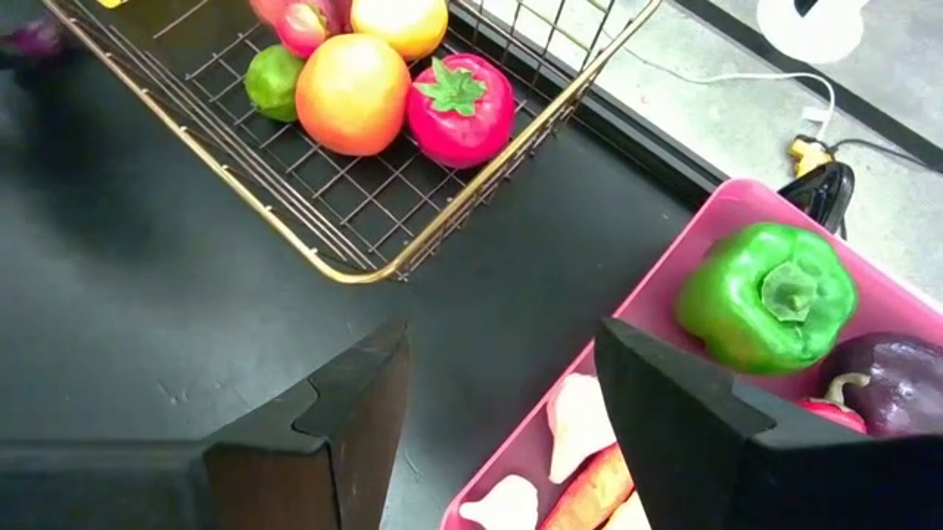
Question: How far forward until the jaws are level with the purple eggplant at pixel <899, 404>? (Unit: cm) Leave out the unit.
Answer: 10.4

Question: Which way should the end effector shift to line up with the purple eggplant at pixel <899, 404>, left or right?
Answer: right

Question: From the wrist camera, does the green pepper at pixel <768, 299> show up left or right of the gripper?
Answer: right

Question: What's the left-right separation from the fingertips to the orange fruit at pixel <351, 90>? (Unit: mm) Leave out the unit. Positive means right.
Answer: -80

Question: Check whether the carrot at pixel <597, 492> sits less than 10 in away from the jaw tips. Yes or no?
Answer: Yes.

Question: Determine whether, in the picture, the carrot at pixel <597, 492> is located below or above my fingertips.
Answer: Below.

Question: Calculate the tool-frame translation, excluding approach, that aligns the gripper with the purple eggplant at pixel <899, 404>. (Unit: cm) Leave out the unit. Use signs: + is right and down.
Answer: (20.6, 9.5)

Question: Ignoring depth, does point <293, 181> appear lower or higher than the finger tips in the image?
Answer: Higher.

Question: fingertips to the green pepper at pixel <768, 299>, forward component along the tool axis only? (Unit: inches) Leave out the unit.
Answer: 4.7

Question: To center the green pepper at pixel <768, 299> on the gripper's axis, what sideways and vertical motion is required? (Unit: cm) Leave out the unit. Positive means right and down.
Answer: (13.8, 4.4)

